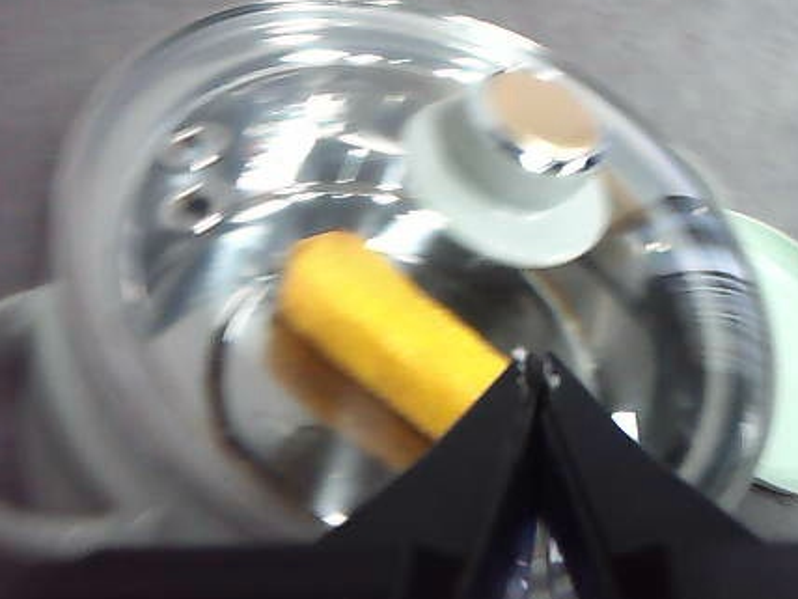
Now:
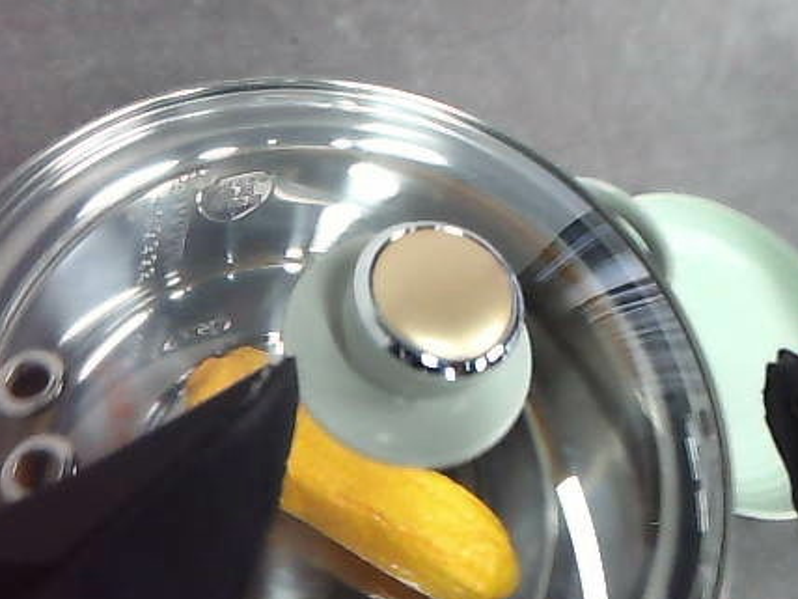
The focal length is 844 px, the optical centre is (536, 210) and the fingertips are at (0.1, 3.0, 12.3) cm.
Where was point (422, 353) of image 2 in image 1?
[521, 152]
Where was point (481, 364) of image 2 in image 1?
[565, 171]
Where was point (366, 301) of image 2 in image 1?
[478, 119]
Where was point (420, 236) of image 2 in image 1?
[524, 79]
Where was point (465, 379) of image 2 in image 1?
[552, 182]
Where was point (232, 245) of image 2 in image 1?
[343, 175]
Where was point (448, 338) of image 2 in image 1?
[545, 141]
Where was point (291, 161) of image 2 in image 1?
[412, 88]
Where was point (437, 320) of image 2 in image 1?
[535, 132]
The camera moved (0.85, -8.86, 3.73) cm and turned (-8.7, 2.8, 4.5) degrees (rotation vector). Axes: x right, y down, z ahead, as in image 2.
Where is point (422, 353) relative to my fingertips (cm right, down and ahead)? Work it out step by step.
In image 1: (521, 152)
Lens distortion: small
With the camera's turn undone = (521, 152) rotated by (8.7, -2.8, -4.5) degrees = (469, 24)
Disparity in y = 24 - 353 = -329 px
Pixels from centre = 24 - 210 = -186 px
Depth = (focal length · move down - pixels from centre · move ahead) / disparity = (844 · (-8.86) - (-186) · 3.73) / (-329) = (-7477.84 - (-693.78)) / (-329) = -6784.06 / (-329) = 20.6 cm
Right of the camera = (x - centre x) · depth / focal length = (422 - 536) · 20.6 / 844 = -2.8 cm
Down from the camera = (y - centre y) · depth / focal length = (353 - 210) · 20.6 / 844 = 3.5 cm
Offset = (right, down, depth) - fingertips = (-2.8, 3.5, 20.6) - (0.1, 3.0, 12.3) = (-2.9, 0.5, 8.3) cm
Would closing now pinch that exact spot? no
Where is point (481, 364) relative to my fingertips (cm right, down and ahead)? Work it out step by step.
In image 1: (565, 171)
Lens distortion: small
With the camera's turn undone = (565, 171) rotated by (8.7, -2.8, -4.5) degrees = (516, 40)
Disparity in y = 40 - 364 = -324 px
Pixels from centre = 40 - 210 = -170 px
Depth = (focal length · move down - pixels from centre · move ahead) / disparity = (844 · (-8.86) - (-170) · 3.73) / (-324) = (-7477.84 - (-634.1)) / (-324) = -6843.74 / (-324) = 21.1 cm
Right of the camera = (x - centre x) · depth / focal length = (481 - 536) · 21.1 / 844 = -1.4 cm
Down from the camera = (y - centre y) · depth / focal length = (364 - 210) · 21.1 / 844 = 3.9 cm
Offset = (right, down, depth) - fingertips = (-1.4, 3.9, 21.1) - (0.1, 3.0, 12.3) = (-1.5, 0.9, 8.8) cm
Would closing now pinch that exact spot? no
